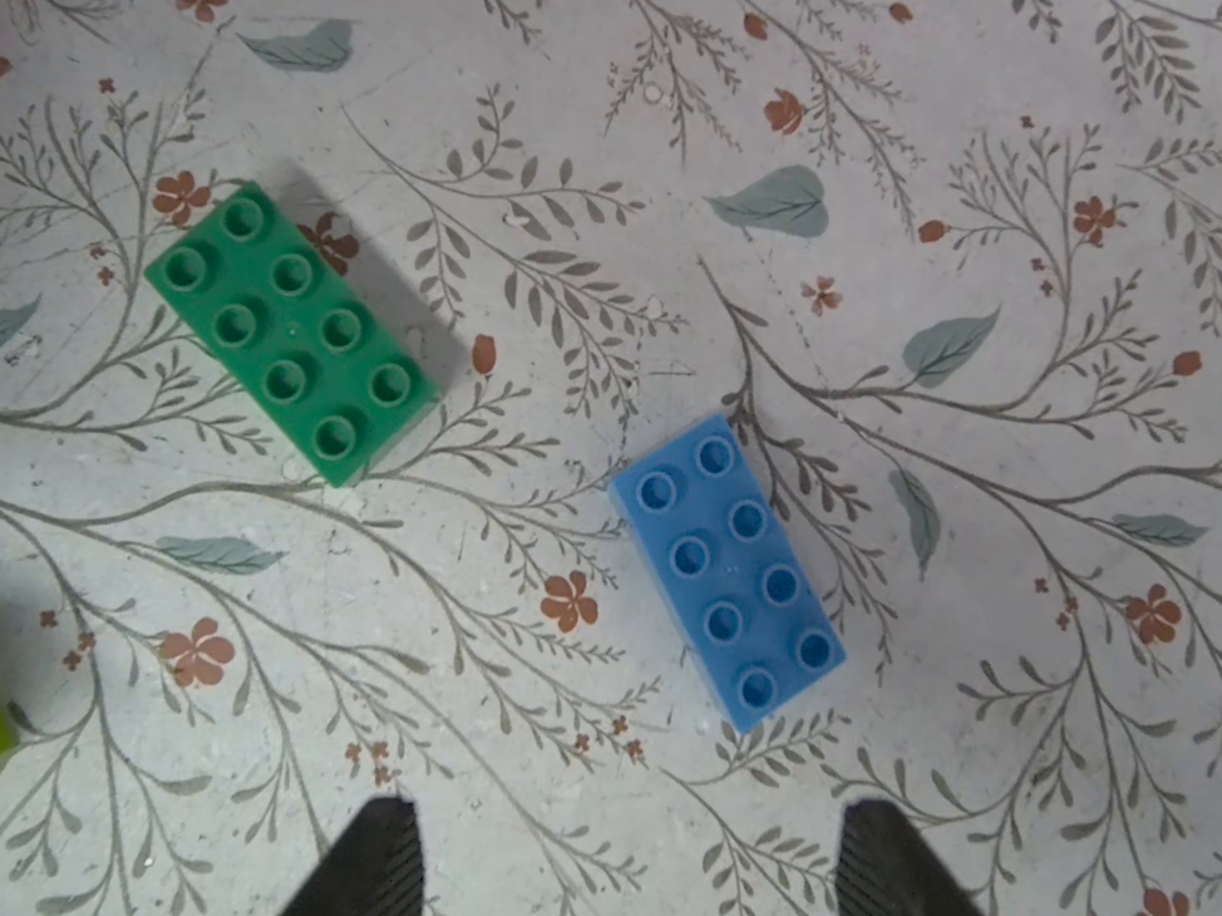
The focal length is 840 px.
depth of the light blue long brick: 0.202 m
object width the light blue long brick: 0.032 m
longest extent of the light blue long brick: 0.064 m
